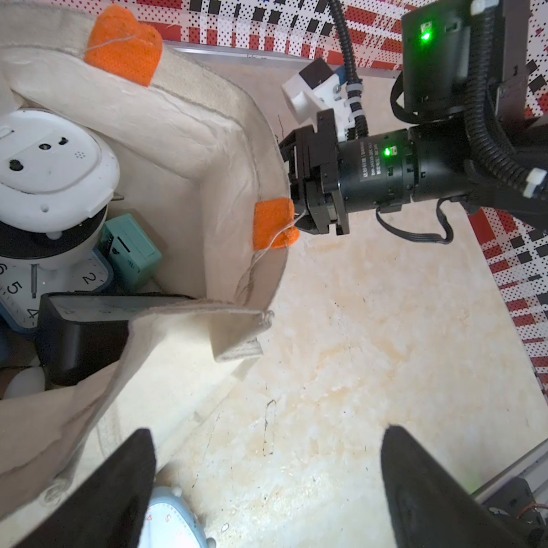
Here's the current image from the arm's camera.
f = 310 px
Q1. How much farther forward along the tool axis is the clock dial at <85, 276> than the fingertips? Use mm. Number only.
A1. 221

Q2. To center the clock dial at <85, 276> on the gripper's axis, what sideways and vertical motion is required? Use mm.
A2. 190 to the left and 62 down

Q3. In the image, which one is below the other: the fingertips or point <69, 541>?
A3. point <69, 541>

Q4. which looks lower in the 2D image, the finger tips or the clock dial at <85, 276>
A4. the finger tips

